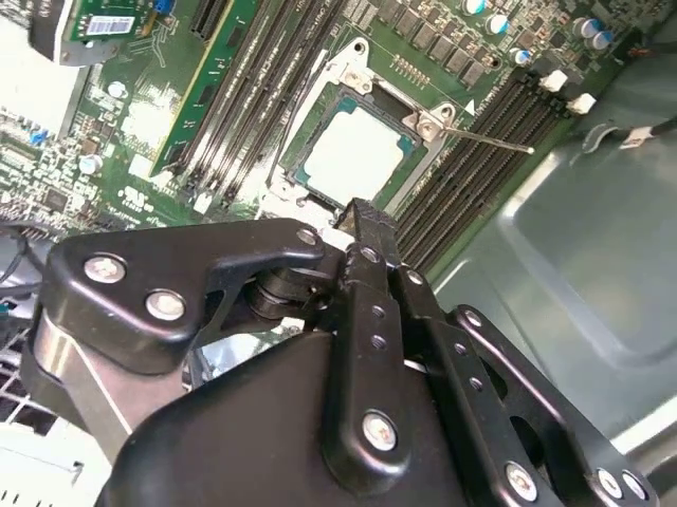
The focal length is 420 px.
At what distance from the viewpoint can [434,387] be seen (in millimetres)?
87

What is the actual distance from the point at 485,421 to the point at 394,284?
0.182ft

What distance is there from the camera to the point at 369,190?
233 millimetres

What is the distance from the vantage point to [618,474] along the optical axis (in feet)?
0.277

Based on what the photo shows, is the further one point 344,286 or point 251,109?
point 251,109

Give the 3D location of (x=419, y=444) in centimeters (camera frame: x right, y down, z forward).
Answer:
(1.4, 3.3, 7.2)

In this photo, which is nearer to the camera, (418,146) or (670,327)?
(670,327)

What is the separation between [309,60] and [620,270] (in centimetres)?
16.7

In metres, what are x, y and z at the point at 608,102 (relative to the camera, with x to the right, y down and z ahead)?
(0.139, -0.076, 0.212)

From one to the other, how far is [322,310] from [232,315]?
0.024 meters

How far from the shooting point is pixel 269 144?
226 millimetres

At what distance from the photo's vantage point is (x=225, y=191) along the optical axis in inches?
9.35

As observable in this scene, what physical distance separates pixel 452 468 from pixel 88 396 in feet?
0.198

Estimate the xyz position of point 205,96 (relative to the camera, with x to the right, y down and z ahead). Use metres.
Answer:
(-0.063, -0.074, 0.200)

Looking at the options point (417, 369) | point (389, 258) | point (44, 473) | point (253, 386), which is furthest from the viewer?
point (44, 473)

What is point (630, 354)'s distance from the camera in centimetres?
14.2

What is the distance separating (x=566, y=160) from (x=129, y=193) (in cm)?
24.4

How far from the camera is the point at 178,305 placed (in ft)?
0.230

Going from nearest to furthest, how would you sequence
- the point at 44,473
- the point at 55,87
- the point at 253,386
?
the point at 253,386
the point at 55,87
the point at 44,473

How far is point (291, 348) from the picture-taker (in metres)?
0.079

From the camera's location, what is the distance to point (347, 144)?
0.721ft

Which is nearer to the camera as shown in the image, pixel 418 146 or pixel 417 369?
pixel 417 369

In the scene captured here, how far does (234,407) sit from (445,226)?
0.688 ft
